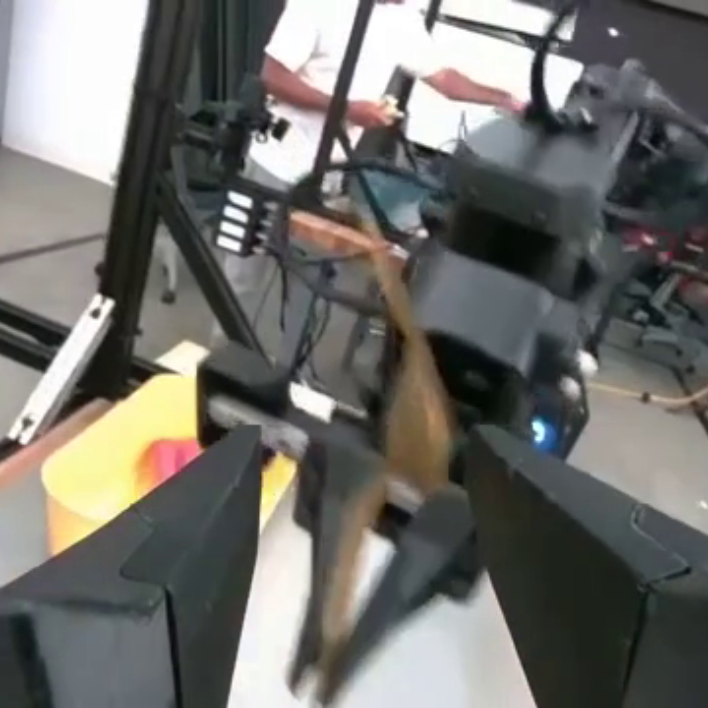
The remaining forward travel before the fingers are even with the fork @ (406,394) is 0.107 metres.
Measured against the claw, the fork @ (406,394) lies right.
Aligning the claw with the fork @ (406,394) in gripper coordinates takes 0.020 metres right and 0.038 metres down.
